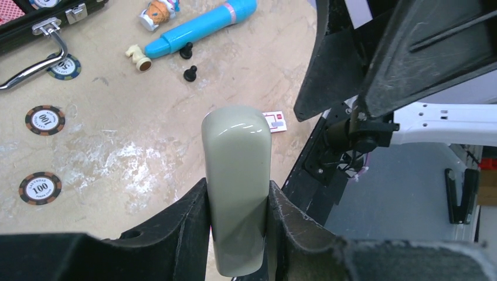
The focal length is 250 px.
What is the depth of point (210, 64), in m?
0.45
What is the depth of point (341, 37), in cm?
19.4
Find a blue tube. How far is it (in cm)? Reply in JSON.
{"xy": [199, 26], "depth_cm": 41.6}
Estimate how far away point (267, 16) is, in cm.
53.6
